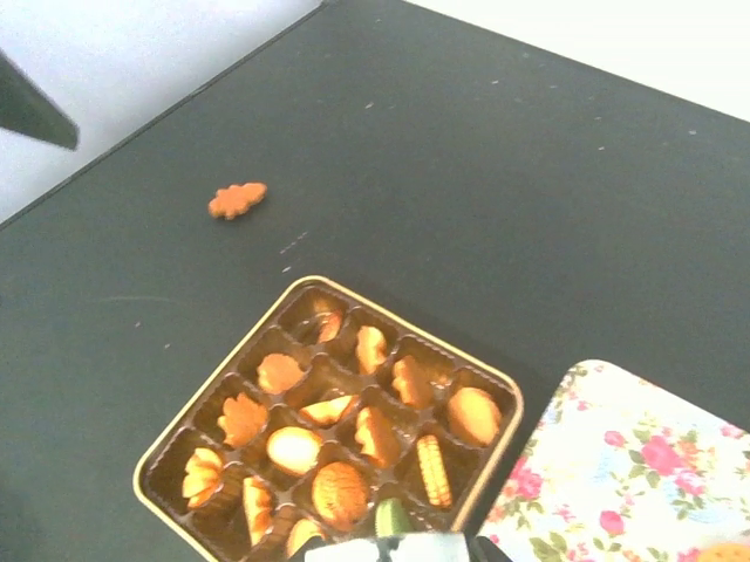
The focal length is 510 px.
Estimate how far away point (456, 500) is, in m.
0.289
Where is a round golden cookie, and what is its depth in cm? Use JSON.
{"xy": [339, 492], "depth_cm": 30.8}
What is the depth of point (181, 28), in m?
0.621
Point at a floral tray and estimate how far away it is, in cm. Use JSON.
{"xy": [642, 482], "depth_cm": 32.4}
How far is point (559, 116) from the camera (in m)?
0.528
